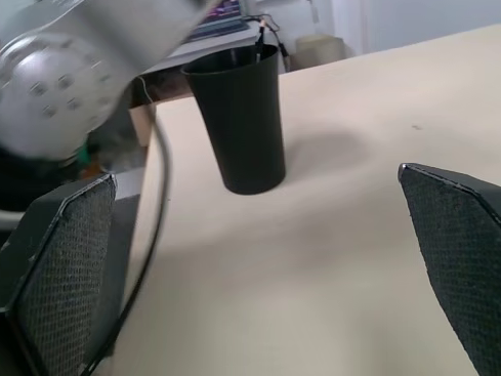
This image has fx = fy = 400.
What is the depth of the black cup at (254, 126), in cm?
36.4
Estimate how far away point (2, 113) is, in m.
0.18
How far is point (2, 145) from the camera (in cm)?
18.8
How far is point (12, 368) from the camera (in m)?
0.06
